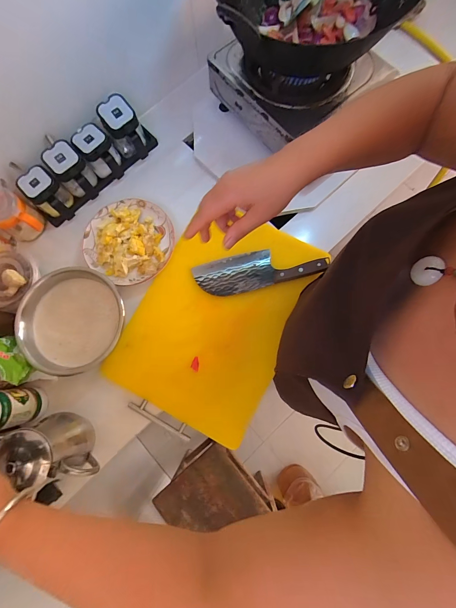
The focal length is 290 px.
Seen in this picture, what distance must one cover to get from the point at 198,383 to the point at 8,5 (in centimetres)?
83.2

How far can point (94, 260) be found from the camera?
0.663 m

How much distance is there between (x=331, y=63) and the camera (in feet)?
1.579

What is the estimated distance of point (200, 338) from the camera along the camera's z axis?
62.7 centimetres

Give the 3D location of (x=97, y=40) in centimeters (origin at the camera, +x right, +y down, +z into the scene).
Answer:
(-28.4, -57.2, 62.7)

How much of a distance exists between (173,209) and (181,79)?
1.099ft

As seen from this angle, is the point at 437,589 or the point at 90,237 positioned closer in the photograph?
the point at 437,589

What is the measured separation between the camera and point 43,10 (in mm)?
576

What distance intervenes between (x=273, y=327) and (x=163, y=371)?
252 mm

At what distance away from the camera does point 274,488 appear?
1.225 m

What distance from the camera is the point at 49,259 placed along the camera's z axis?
885 mm

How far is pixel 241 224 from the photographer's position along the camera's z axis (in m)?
0.329

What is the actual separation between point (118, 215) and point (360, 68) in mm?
599

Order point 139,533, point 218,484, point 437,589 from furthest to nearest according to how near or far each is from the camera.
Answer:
point 218,484, point 139,533, point 437,589

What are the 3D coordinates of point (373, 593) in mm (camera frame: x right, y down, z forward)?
(97, 193, 193)

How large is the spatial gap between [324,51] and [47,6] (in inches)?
21.90

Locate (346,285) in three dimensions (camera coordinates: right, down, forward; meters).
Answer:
(0.139, -0.021, 0.336)

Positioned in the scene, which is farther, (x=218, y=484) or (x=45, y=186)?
(x=218, y=484)

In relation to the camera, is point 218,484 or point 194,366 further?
point 218,484

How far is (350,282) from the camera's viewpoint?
0.333 metres

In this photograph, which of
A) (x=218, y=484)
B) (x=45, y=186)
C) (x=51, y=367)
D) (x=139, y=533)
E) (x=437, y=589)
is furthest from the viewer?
(x=218, y=484)

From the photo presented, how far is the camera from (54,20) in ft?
1.936

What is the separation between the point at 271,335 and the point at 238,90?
1.791ft
